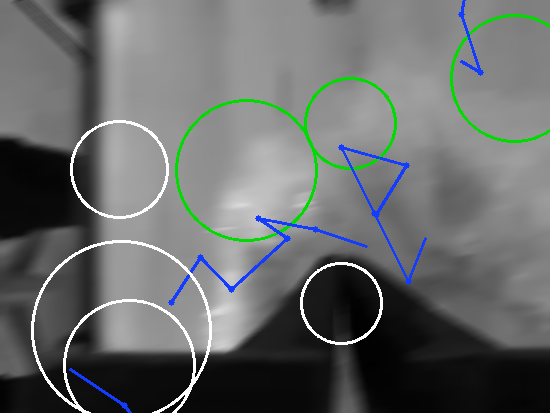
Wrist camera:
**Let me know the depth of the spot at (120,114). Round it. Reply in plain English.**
From the lens, the spot at (120,114) is about 0.27 m away.

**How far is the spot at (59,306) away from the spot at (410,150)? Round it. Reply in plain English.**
The direct distance between the spot at (59,306) and the spot at (410,150) works out to 0.24 m.

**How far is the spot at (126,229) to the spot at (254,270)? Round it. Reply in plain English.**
The segment joining the spot at (126,229) and the spot at (254,270) has a length of 0.10 m.

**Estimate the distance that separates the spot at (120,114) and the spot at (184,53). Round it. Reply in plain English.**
The 3D distance between the spot at (120,114) and the spot at (184,53) comes to 0.06 m.

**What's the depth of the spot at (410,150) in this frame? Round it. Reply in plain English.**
In this image, the depth of the spot at (410,150) is roughly 0.20 m.

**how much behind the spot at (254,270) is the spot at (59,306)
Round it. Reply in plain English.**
With the spot at (254,270) set to zero depth, the spot at (59,306) sits at 0.05 m.

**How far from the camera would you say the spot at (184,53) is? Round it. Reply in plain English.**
In this image, the depth of the spot at (184,53) is roughly 0.26 m.

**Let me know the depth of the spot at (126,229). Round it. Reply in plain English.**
The distance between the camera and the spot at (126,229) comes out to 0.25 m.

